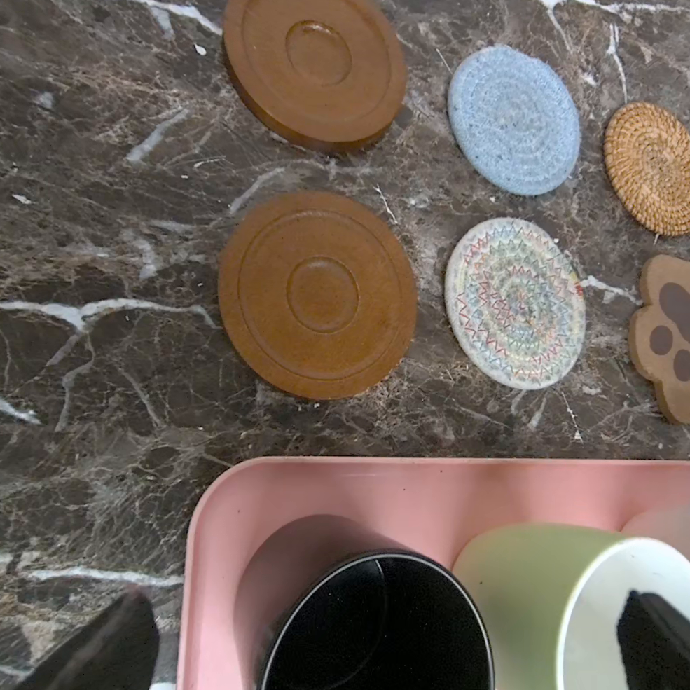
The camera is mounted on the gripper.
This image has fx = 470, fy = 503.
### To centre the rattan coaster at pixel (654, 164) by trimming the frame, which side should I trim, right or left?
left

### After mirroring the image top-to-bottom, which would appear higher, the brown disc at pixel (318, 73) or the black mug at pixel (360, 628)?
the black mug

